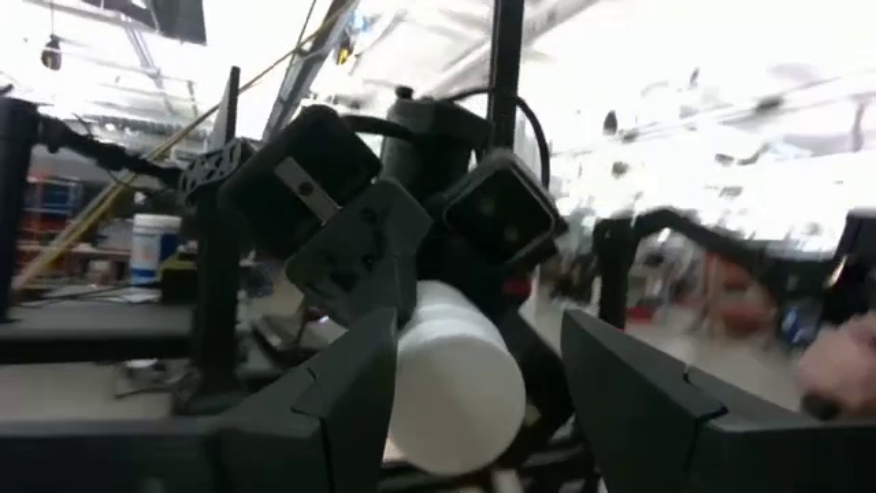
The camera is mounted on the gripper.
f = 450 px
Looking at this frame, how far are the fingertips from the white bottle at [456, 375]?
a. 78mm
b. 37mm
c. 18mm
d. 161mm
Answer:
c. 18mm
